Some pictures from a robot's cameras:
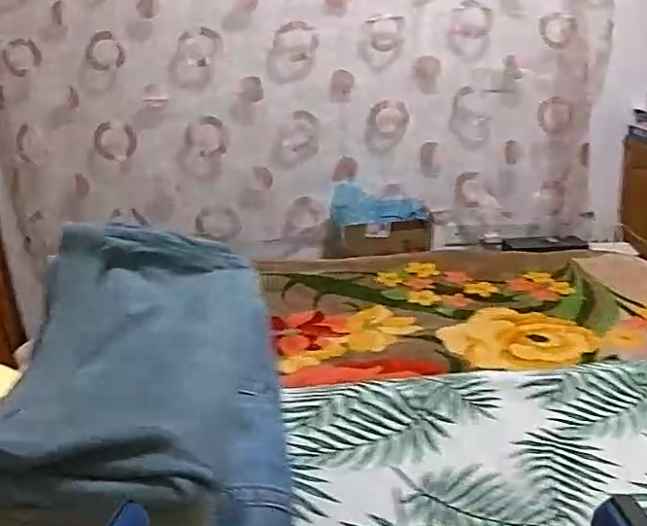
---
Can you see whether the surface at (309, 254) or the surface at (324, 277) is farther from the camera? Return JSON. {"answer": "surface at (309, 254)"}
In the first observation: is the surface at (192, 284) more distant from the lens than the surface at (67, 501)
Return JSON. {"answer": true}
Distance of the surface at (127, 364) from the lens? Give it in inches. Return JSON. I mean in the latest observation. {"answer_in": 11.7}
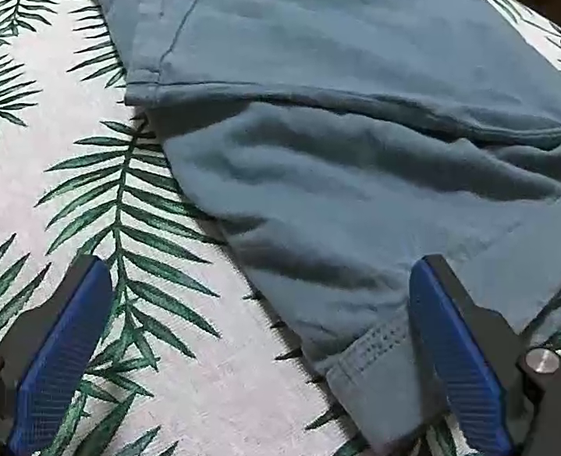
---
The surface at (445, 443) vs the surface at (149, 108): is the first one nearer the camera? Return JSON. {"answer": true}
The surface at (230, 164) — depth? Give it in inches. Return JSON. {"answer_in": 7.1}
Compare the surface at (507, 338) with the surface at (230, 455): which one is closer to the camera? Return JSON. {"answer": "surface at (507, 338)"}
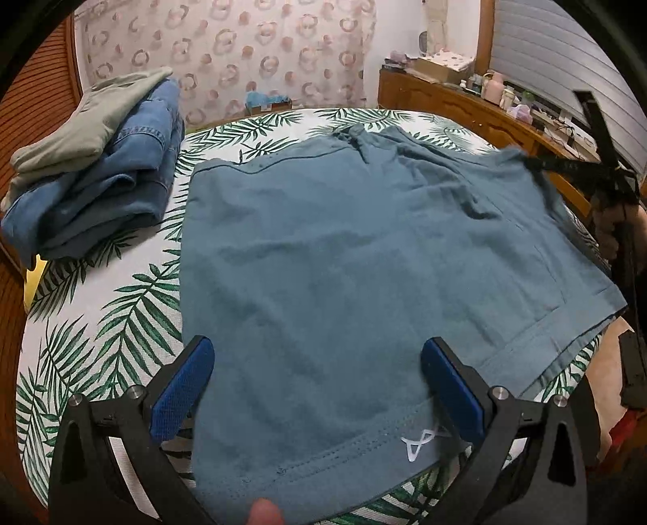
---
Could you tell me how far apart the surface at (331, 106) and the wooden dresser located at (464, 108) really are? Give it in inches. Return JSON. {"answer_in": 44.3}
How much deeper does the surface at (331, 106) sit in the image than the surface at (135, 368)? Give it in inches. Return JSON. {"answer_in": 67.0}
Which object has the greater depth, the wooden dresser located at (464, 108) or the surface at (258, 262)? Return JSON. {"answer": "wooden dresser located at (464, 108)"}
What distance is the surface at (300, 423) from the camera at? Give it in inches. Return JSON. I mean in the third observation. {"answer_in": 3.5}
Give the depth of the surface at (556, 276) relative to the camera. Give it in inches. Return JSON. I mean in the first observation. {"answer_in": 56.9}
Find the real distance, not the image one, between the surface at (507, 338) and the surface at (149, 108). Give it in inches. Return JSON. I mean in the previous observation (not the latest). {"answer_in": 6.3}
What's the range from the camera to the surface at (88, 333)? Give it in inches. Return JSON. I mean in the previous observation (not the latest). {"answer_in": 4.0}
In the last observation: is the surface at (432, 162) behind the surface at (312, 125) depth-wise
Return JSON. {"answer": false}
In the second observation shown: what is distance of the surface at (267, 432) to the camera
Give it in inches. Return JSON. {"answer_in": 5.3}
